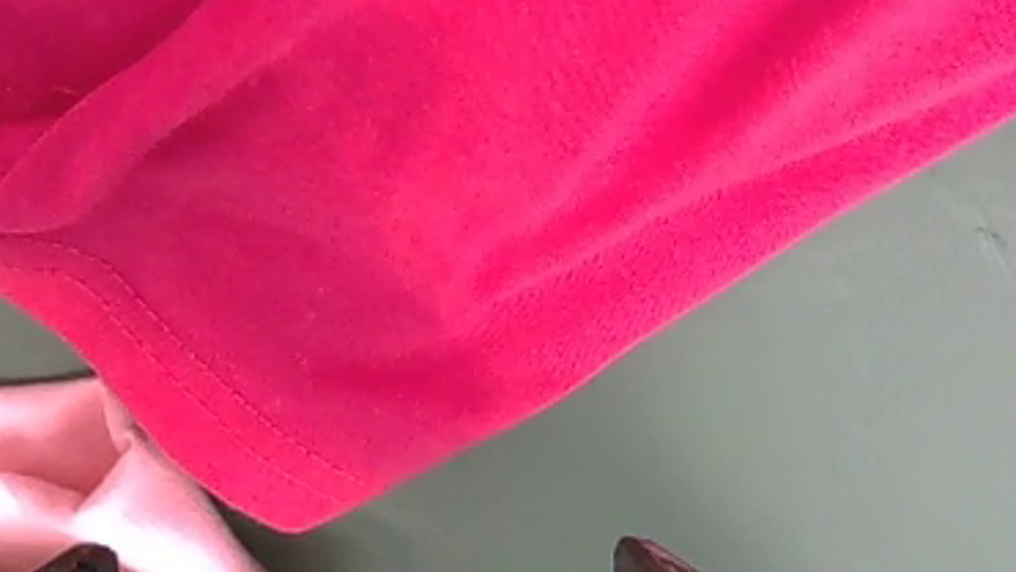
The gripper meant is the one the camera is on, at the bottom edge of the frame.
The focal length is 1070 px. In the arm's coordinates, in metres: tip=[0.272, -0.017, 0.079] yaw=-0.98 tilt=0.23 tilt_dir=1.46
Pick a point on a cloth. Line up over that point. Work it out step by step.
Cloth: pixel (469, 67)
Where the gripper would land: (415, 343)
Error right in the image ≈ 0.007 m
Error up in the image ≈ 0.052 m
Image right, in the arm's axes = (cos(yaw), sin(yaw)) = (cos(-0.98), sin(-0.98)) = (0.557, -0.830)
Image up, in the arm's axes = (-sin(yaw), cos(yaw)) = (0.830, 0.557)
Move = error right × image right + error up × image up = 0.007 × (0.557, -0.830) + 0.052 × (0.830, 0.557) = (0.047, 0.023) m
New position = tip + move = (0.272, -0.017) + (0.047, 0.023) = (0.319, 0.006) m
Distance to move = √(0.047² + 0.023²) = 0.052 m
Lined up before the move (within 0.02 m)? 0.052 ≥ 0.02, so no
